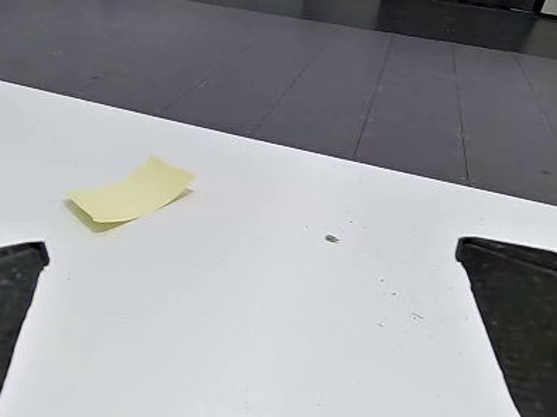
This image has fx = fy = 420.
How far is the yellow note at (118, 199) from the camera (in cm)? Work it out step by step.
Actual size ≈ 10.2 cm
Edge pixels: (79, 216), (185, 170)
Size in pixels = √((185 − 79)² + (216 − 170)²) = 116 px
Depth = focal length × actual size / size in pixels = 420 × 10.2 / 116 = 36.9 cm
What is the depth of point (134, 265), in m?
0.298
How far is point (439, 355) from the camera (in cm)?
25.6
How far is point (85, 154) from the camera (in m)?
0.412
